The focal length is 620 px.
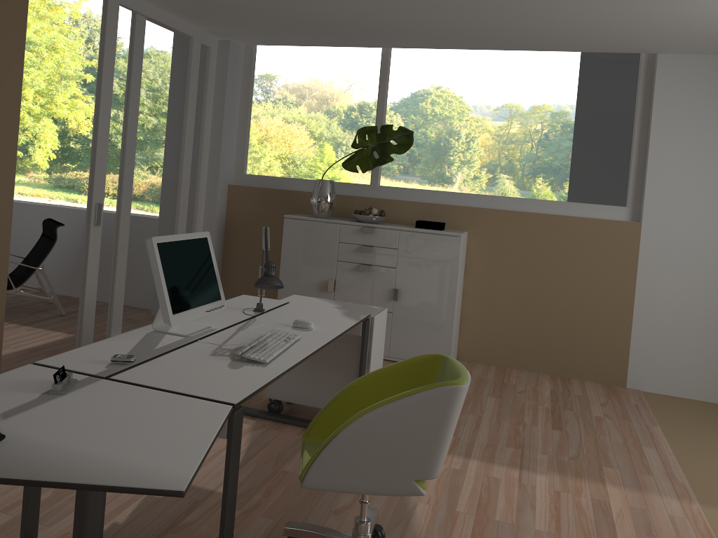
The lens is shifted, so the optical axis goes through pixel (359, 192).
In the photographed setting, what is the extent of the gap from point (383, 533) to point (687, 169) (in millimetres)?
3663

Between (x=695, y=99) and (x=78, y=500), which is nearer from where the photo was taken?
(x=78, y=500)

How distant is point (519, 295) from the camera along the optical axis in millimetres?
5082

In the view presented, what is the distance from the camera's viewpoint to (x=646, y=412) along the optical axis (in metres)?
4.31

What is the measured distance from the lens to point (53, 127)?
1226 centimetres

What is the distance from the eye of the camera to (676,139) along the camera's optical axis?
4.76 metres

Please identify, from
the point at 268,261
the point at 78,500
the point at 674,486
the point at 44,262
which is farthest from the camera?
the point at 44,262

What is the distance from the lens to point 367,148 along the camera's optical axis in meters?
5.30

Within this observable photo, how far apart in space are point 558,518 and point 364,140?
3.30 metres

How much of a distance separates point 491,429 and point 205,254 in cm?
207

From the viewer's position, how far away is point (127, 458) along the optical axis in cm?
154

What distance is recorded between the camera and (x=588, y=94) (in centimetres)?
504

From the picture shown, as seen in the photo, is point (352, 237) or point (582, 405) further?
point (352, 237)

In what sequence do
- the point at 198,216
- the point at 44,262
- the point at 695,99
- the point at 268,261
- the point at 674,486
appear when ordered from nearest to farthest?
1. the point at 268,261
2. the point at 674,486
3. the point at 695,99
4. the point at 198,216
5. the point at 44,262

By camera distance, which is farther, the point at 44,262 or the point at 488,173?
the point at 44,262

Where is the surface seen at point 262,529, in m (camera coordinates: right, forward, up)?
(-0.39, 2.49, -1.36)

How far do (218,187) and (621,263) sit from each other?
3.51 metres

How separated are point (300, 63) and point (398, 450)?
4.35m

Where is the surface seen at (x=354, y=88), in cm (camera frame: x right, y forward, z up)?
(-4, 562, 95)

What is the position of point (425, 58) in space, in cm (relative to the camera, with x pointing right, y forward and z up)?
(59, 543, 118)

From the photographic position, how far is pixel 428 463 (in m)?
2.01

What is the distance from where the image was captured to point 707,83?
15.4 ft

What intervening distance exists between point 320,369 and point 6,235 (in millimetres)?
1912
